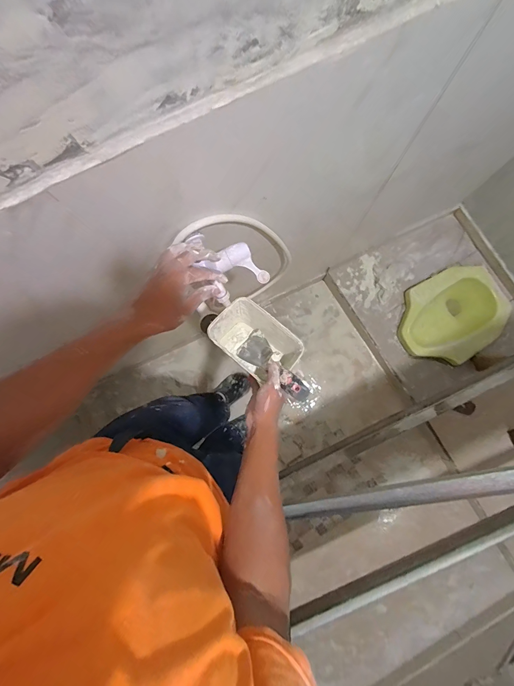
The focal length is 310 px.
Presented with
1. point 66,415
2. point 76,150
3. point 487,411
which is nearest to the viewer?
point 76,150

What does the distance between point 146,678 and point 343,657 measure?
1.596 metres

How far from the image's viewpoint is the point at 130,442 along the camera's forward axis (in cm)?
55.1

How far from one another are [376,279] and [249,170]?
99.7cm

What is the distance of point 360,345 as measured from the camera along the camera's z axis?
4.536 ft

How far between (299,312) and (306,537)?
993 millimetres

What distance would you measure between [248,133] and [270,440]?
1.467ft

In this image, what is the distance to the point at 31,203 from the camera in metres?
0.358

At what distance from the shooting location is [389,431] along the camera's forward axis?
2.939 ft

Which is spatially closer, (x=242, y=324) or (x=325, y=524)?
(x=242, y=324)

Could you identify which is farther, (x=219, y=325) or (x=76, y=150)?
(x=219, y=325)

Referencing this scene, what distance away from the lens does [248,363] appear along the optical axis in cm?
64.5

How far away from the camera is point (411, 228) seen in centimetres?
129.9

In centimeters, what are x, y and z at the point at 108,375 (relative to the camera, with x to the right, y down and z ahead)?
(-64.0, 13.8, 134.3)

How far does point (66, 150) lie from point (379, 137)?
50.7 cm

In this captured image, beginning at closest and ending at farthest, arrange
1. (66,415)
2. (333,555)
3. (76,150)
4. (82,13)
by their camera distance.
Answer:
(82,13) < (76,150) < (66,415) < (333,555)

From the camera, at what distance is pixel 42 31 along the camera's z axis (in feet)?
0.771

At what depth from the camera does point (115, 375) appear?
1.352 m

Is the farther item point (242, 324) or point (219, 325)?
point (242, 324)

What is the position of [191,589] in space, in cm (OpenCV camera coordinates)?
(-5.3, 20.0, 25.2)

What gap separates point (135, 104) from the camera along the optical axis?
31.8 centimetres

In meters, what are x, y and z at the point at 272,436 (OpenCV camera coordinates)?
(0.025, 0.155, 0.516)

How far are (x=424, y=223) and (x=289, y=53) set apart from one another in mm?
1180
